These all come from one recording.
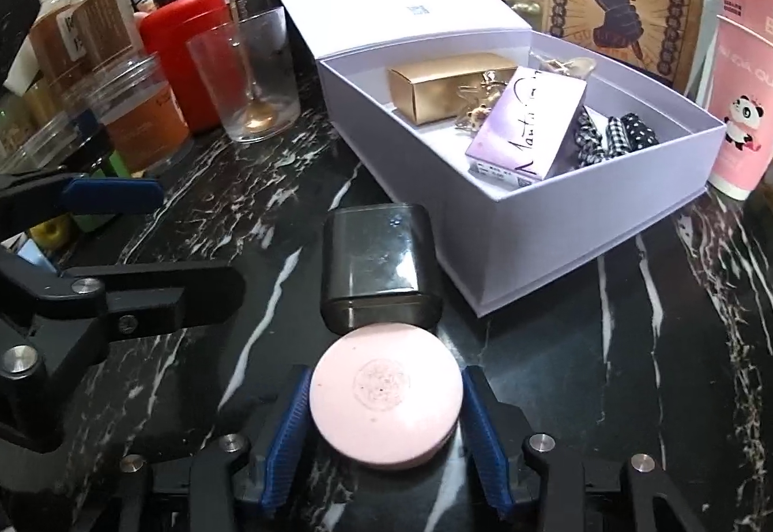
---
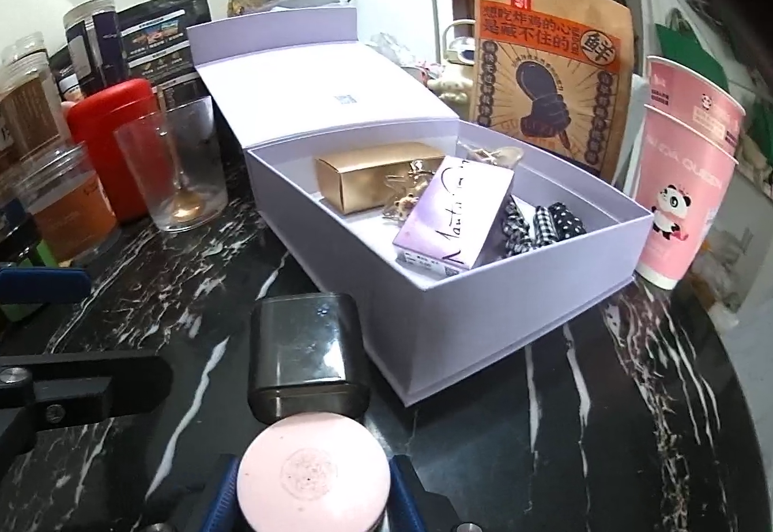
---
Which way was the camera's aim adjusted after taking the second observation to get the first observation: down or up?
down

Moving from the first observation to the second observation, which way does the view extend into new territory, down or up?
up

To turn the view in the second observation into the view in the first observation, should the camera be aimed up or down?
down

